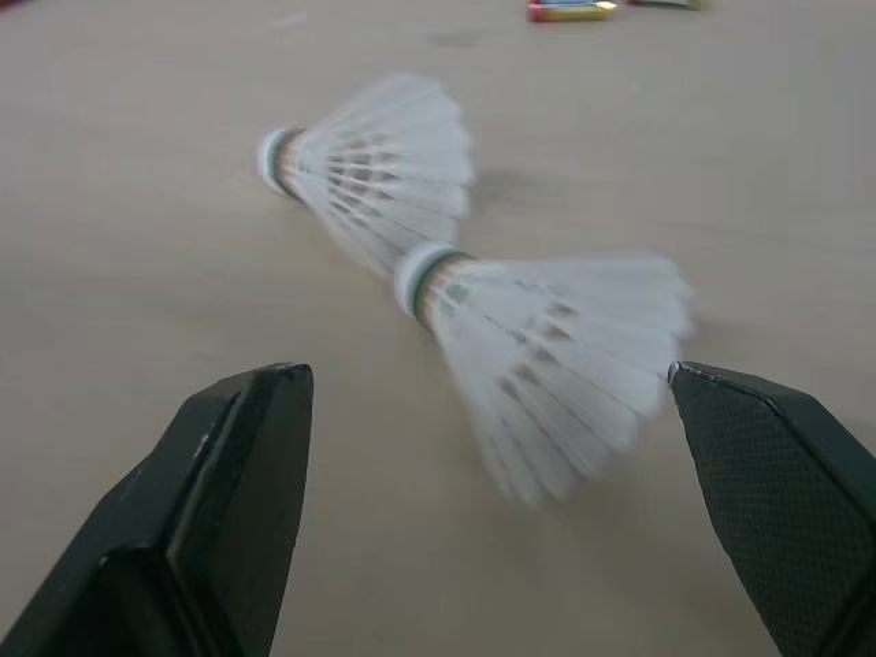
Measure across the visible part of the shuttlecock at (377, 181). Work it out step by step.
True size ≈ 6.2 cm
Edge pixels: (315, 211), (468, 138)
Size in the image = sqrt((468 - 315)^2 + (211 - 138)^2) = 170 px
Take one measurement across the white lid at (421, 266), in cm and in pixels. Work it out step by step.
True size ≈ 2.3 cm
Edge pixels: (397, 302), (438, 242)
Size in the image = sqrt((438 - 397)^2 + (302 - 242)^2) = 73 px
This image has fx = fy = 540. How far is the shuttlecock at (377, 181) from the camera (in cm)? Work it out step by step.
Distance = focal length * true size / size in the image = 540 * 6.2 / 170 = 19.7 cm
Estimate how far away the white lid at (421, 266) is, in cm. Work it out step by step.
Distance = focal length * true size / size in the image = 540 * 2.3 / 73 = 17.0 cm
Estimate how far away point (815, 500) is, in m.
0.063
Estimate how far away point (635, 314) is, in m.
0.128
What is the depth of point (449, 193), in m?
0.189
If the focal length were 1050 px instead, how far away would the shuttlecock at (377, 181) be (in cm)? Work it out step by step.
Distance = focal length * true size / size in the image = 1050 * 6.2 / 170 = 38.3 cm
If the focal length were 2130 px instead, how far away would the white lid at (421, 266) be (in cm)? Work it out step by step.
Distance = focal length * true size / size in the image = 2130 * 2.3 / 73 = 67.1 cm
